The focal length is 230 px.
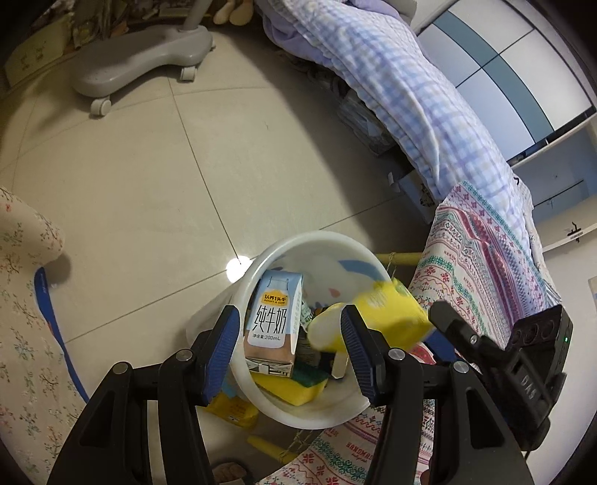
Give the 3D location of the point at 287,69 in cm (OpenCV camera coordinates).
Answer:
(-2.1, -90.4, 87.1)

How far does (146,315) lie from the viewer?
15.88 inches

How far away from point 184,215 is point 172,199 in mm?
55

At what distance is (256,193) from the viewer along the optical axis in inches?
23.71

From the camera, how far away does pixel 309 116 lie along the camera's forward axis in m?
0.799

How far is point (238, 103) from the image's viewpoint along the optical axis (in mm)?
672

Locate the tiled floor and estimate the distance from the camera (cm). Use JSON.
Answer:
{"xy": [149, 179], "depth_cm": 48.2}

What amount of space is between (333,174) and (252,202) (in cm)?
32.9

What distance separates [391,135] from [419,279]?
476mm

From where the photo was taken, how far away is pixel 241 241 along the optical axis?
546 millimetres

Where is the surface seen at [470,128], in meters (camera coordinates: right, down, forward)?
(0.492, -0.339, 0.416)

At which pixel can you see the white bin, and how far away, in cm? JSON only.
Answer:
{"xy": [317, 409], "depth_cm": 20.1}

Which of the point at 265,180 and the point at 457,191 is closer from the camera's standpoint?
the point at 457,191

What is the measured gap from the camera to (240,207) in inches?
22.46

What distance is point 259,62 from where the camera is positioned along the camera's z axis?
80.6 cm

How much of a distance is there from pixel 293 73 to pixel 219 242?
939mm

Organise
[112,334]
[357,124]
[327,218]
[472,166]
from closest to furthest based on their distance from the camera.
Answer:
[112,334] → [472,166] → [327,218] → [357,124]

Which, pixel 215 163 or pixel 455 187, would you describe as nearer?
pixel 455 187

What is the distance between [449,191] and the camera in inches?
19.07
